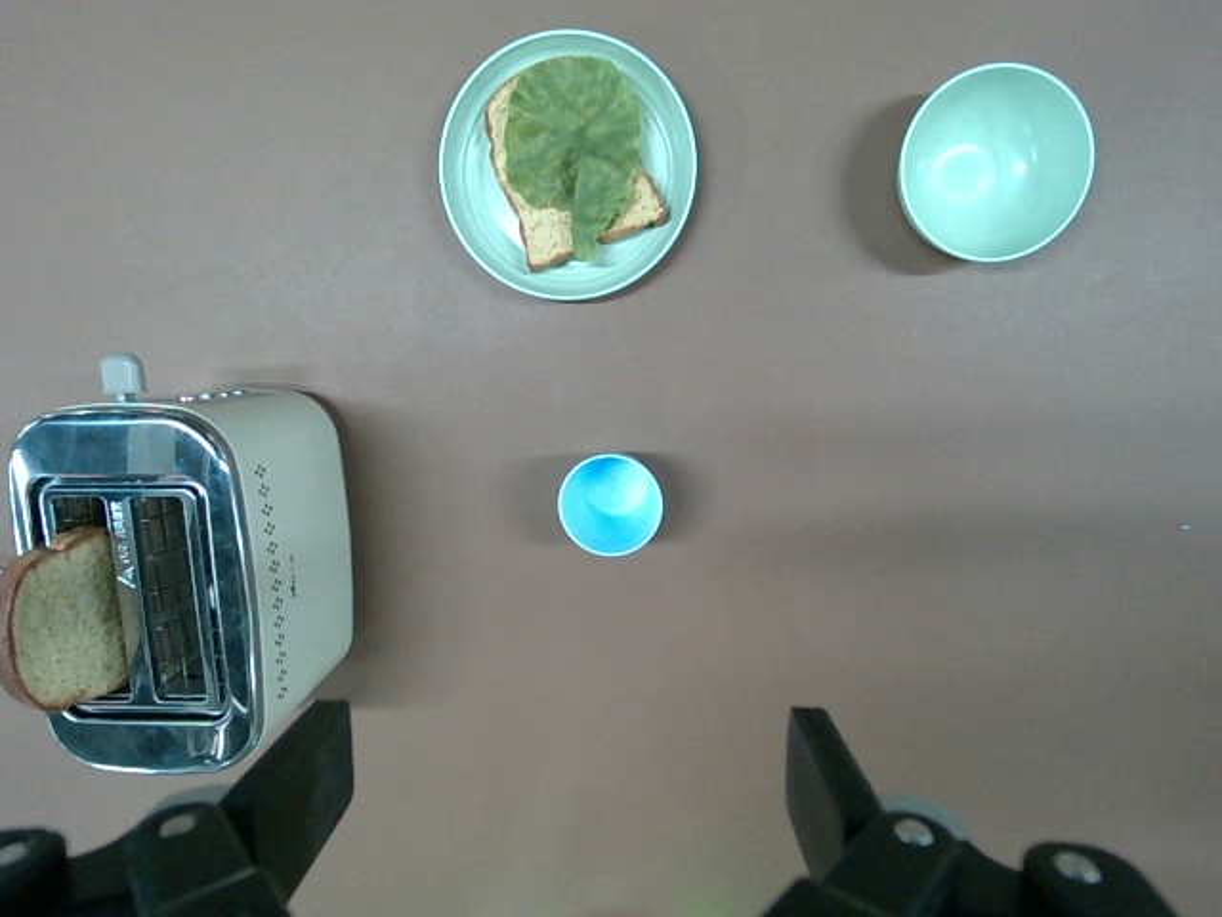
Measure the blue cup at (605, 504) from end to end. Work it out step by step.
Real size ≈ 8.2 cm
Edges: (558, 504), (661, 504)
Size in the image = 661 - 558 = 103 px
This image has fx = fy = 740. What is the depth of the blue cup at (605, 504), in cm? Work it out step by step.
Depth = focal length * real size / size in the image = 740 * 8.2 / 103 = 58.9 cm
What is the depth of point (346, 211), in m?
0.60
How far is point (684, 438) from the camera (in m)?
0.62
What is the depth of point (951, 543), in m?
0.62
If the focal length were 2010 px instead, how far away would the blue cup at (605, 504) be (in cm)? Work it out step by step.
Depth = focal length * real size / size in the image = 2010 * 8.2 / 103 = 160.0 cm
